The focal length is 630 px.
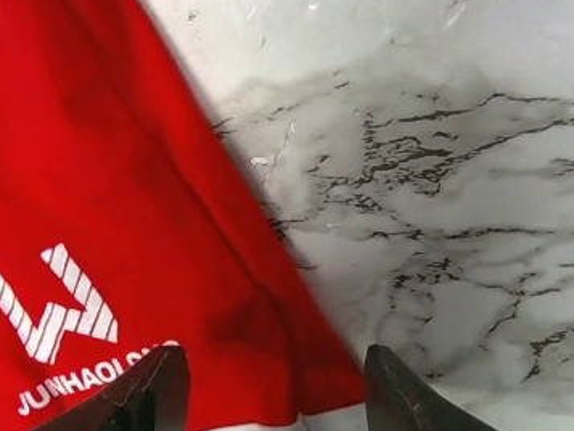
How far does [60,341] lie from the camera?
16.7 centimetres

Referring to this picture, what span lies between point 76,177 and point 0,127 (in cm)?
2.1

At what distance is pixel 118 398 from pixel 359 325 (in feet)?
0.202

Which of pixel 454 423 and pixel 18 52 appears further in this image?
pixel 18 52

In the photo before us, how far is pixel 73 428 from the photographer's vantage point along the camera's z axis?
0.297ft

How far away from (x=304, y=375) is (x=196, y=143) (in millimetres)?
61

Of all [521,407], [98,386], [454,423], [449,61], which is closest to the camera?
[454,423]

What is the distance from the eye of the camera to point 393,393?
10.5cm

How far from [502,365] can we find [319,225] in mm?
52

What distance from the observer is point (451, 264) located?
0.434ft

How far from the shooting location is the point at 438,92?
0.119m

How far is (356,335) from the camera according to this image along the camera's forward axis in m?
0.148

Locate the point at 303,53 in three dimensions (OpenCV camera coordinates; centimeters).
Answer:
(0.3, -3.1, 12.5)

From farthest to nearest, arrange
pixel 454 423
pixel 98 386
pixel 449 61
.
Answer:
pixel 98 386 → pixel 449 61 → pixel 454 423

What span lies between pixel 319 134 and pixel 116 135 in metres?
0.045

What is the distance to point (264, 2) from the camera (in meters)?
0.123

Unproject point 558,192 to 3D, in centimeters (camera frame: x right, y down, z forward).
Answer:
(5.2, -0.4, 11.9)

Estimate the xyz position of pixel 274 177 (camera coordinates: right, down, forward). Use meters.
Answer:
(-0.003, -0.008, 0.138)

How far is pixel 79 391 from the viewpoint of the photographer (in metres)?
0.170

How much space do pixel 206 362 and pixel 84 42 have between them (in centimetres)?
7.7

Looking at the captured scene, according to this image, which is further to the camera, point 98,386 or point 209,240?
point 98,386

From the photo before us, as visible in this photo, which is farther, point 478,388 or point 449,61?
point 478,388

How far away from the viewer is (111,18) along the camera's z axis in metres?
0.133
